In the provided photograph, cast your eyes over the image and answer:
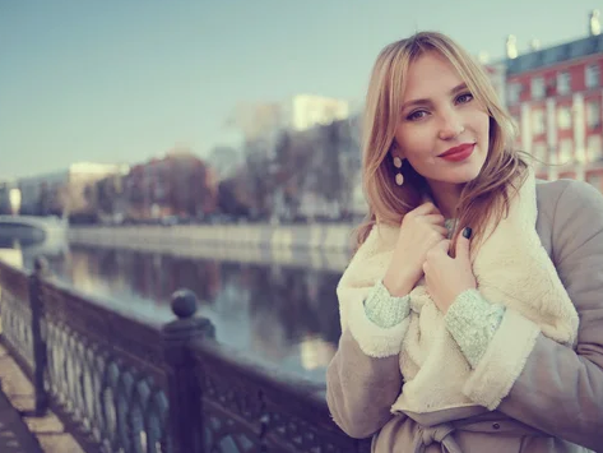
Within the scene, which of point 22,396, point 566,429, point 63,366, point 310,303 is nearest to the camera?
point 566,429

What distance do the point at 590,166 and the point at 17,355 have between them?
32015 millimetres

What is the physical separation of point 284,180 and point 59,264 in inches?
609

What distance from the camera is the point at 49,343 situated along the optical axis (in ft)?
14.6

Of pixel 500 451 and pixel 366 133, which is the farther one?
pixel 366 133

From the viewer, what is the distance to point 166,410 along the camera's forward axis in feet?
8.07

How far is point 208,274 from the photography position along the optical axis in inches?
1102

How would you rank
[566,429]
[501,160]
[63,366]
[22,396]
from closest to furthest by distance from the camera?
1. [566,429]
2. [501,160]
3. [63,366]
4. [22,396]

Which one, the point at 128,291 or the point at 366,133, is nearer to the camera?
the point at 366,133

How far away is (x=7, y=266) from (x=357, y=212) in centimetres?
3236

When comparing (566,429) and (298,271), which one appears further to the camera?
(298,271)

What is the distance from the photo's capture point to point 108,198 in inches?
2949

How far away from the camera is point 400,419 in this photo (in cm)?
116

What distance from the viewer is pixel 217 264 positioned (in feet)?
105

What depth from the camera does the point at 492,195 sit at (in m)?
1.10

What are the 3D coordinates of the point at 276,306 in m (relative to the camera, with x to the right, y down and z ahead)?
(-0.81, 2.56, 19.19)

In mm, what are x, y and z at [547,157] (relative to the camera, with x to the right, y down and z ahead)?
(13800, -3862, 33202)

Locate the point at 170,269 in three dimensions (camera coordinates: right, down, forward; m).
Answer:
(-6.86, 2.27, 31.68)

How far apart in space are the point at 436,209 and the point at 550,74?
36864 mm

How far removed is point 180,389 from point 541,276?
5.27 ft

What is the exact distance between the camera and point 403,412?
1.13 m

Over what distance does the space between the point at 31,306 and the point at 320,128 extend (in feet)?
116

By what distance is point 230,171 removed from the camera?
55.9 meters
